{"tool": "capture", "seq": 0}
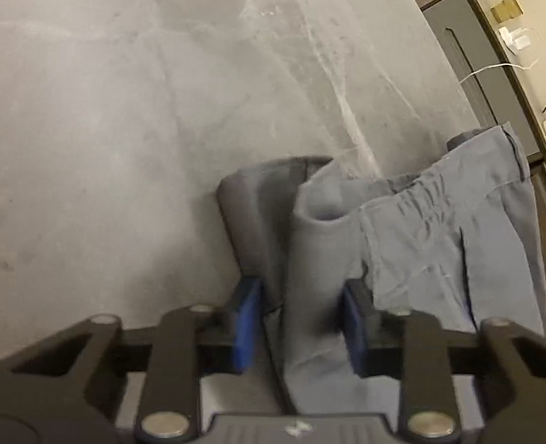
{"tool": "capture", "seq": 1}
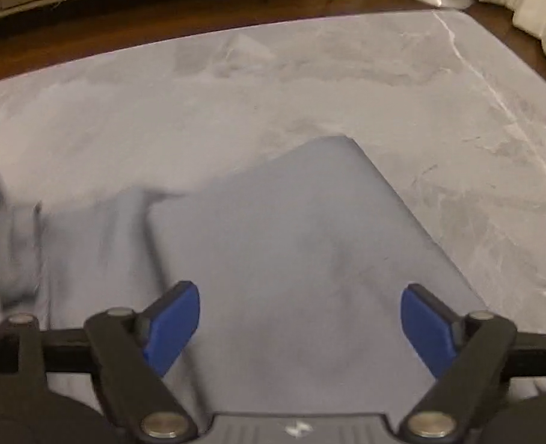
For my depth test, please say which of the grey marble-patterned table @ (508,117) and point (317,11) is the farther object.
point (317,11)
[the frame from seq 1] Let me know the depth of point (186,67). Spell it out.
four hundred thirty-one millimetres
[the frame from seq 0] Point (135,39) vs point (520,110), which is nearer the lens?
point (135,39)
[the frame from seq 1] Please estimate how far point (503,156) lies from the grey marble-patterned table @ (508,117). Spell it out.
seventy millimetres
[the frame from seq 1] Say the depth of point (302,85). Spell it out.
four hundred twenty-four millimetres
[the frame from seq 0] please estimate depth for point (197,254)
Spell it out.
one hundred eighty-six millimetres
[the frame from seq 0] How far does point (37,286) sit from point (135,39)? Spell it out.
one hundred twenty-five millimetres
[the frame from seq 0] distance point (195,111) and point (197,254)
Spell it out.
seventy-one millimetres
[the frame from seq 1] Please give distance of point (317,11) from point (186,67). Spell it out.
one thousand one hundred five millimetres
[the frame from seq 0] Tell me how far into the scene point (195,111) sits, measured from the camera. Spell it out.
two hundred ten millimetres
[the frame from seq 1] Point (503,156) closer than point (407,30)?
yes
